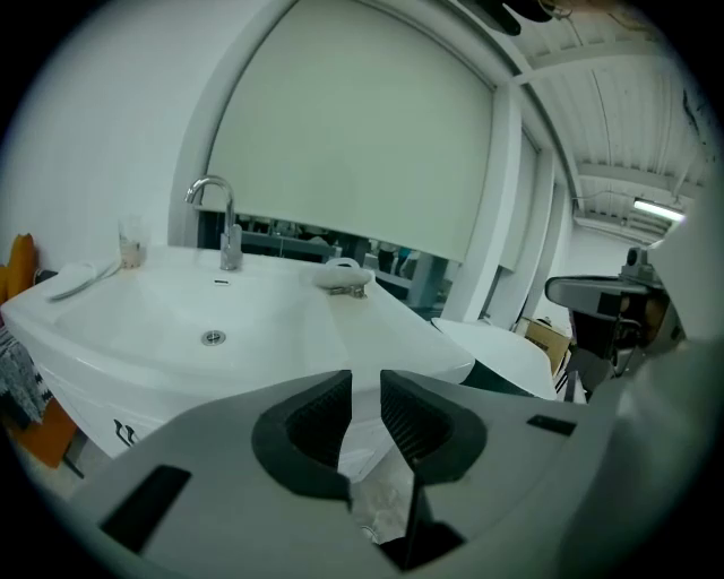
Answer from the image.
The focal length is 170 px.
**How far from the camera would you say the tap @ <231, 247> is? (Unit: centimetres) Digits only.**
38

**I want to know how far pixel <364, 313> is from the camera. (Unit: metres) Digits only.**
0.40

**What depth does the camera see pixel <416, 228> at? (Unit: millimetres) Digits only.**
889

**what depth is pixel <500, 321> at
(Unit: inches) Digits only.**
64

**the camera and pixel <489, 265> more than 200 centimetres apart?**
No

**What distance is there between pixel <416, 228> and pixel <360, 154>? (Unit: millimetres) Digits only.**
478

